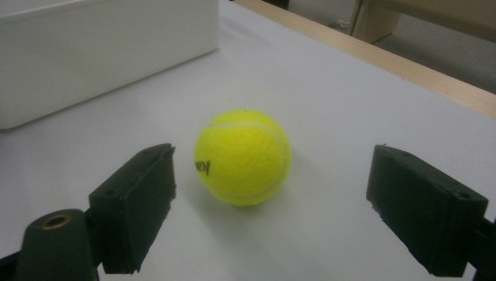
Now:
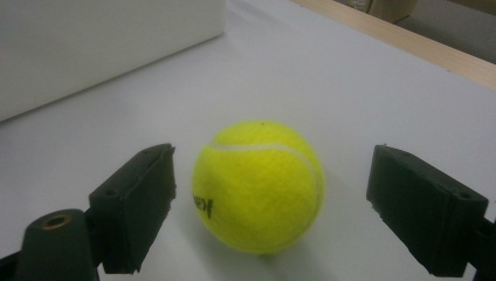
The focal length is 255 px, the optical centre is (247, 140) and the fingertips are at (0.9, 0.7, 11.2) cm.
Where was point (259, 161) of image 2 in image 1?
[241, 132]
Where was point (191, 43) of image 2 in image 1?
[190, 57]
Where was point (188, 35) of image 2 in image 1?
[188, 50]
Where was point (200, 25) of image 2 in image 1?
[198, 41]
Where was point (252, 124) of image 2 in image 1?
[237, 111]
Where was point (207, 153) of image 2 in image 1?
[206, 131]
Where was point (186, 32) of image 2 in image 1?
[186, 47]
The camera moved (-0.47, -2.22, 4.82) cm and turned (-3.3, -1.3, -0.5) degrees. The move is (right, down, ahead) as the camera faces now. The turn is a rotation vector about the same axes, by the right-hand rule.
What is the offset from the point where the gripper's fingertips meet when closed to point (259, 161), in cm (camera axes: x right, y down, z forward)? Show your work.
In image 1: (241, 132)
Lens distortion: small
With the camera's turn undone = (241, 132) rotated by (3.3, 1.3, 0.5) degrees = (247, 117)
Disparity in y = 117 - 161 = -44 px
Pixels from centre = 117 - 140 = -23 px
Depth = (focal length · move down - pixels from centre · move ahead) / disparity = (255 · (-2.22) - (-23) · 4.82) / (-44) = (-566.1 - (-110.86)) / (-44) = -455.24 / (-44) = 10.3 cm
Right of the camera = (x - centre x) · depth / focal length = (259 - 247) · 10.3 / 255 = 0.5 cm
Down from the camera = (y - centre y) · depth / focal length = (161 - 140) · 10.3 / 255 = 0.8 cm
Offset = (right, down, depth) - fingertips = (0.5, 0.8, 10.3) - (0.9, 0.7, 11.2) = (-0.4, 0.1, -0.9) cm
Between the fingers? yes
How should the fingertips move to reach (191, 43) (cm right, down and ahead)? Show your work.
In image 1: (190, 57)
Lens distortion: small
With the camera's turn undone = (190, 57) rotated by (3.3, 1.3, 0.5) degrees = (196, 40)
Disparity in x = 196 - 191 = 5 px, too small to triangulate
Depth by eye ≈ 27.3 cm
Right of the camera = (x - centre x) · depth / focal length = (191 - 247) · 27.3 / 255 = -6.0 cm
Down from the camera = (y - centre y) · depth / focal length = (43 - 140) · 27.3 / 255 = -10.4 cm
Offset = (right, down, depth) - fingertips = (-6.0, -10.4, 27.3) - (0.9, 0.7, 11.2) = (-6.9, -11.1, 16.1) cm
Between the fingers? no
